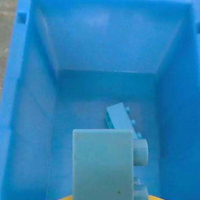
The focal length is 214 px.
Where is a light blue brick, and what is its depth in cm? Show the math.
Location: (102, 192)
Opposite edges: (72, 192), (134, 192)
Size in pixels = 134 - 72 = 62 px
Real size ~ 2.0 cm
Distance from the camera = focal length * real size / size in pixels = 214 * 2.0 / 62 = 6.9 cm
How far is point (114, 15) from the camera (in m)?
0.19
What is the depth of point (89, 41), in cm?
22.0
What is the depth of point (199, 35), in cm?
16.7
